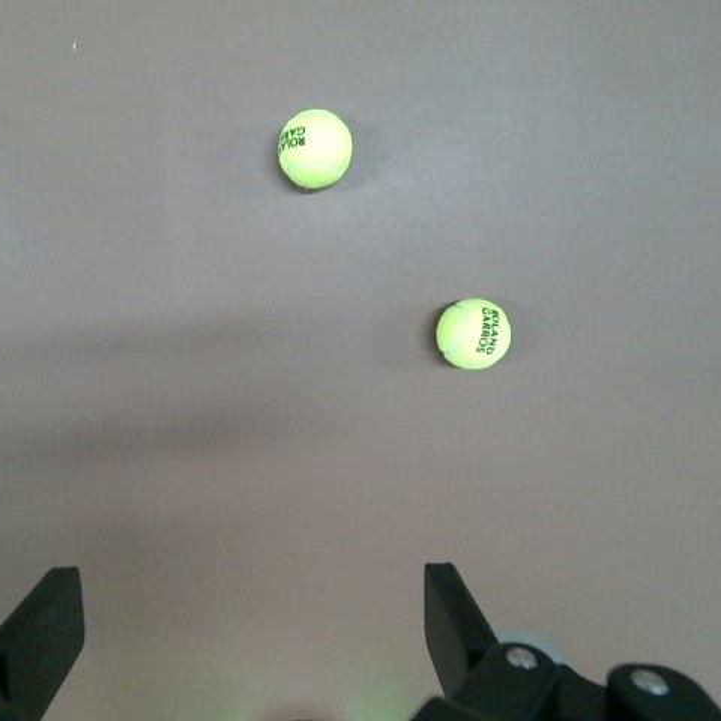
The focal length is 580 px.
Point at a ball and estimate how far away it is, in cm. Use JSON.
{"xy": [316, 138], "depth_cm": 50.2}
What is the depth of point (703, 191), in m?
0.568
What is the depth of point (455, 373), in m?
0.607
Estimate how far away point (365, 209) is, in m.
0.574
